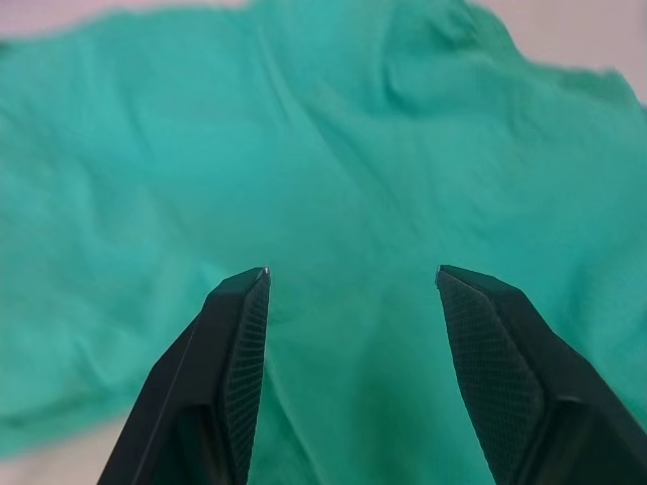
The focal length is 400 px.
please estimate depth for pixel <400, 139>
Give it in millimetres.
193
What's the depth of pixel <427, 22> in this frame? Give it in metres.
0.241
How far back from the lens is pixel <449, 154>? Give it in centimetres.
18.6
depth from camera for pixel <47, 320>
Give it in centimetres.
14.6
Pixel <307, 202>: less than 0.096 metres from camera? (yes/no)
No.
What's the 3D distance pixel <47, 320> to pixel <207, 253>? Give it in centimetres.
6.3
